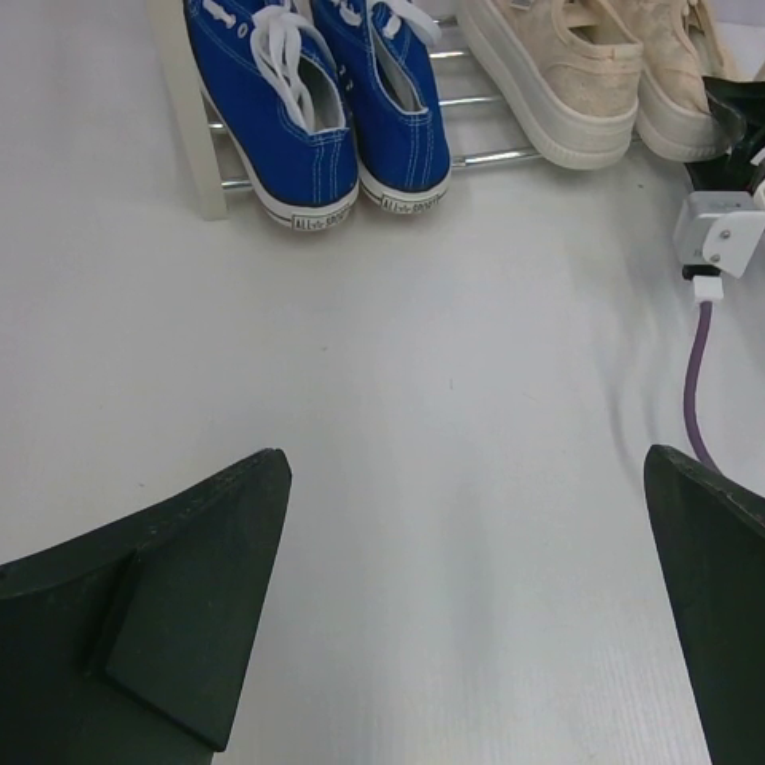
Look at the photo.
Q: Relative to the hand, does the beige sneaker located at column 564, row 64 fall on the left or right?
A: Right.
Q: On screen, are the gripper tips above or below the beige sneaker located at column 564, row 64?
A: Below.
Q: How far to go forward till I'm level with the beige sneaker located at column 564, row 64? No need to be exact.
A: ~14 inches.
